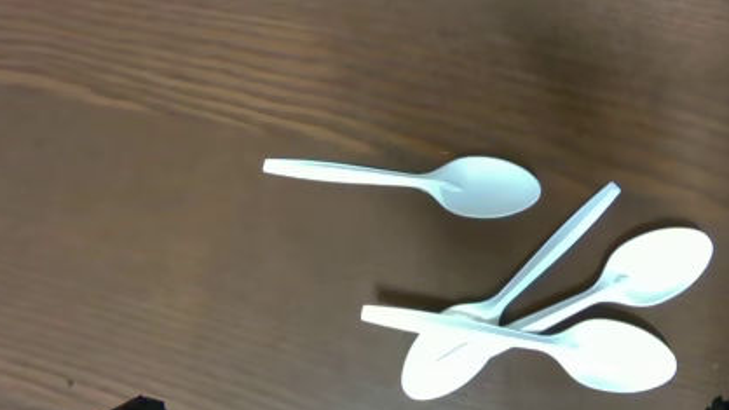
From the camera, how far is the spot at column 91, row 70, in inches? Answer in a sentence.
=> The spot at column 91, row 70 lies at roughly 15.9 in from the camera.
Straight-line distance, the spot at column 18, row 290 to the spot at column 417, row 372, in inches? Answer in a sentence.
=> The segment joining the spot at column 18, row 290 and the spot at column 417, row 372 has a length of 9.9 in.
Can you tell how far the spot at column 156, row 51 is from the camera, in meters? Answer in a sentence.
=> The distance between the lens and the spot at column 156, row 51 is 0.400 m.
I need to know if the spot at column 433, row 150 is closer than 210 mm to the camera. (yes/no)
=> no
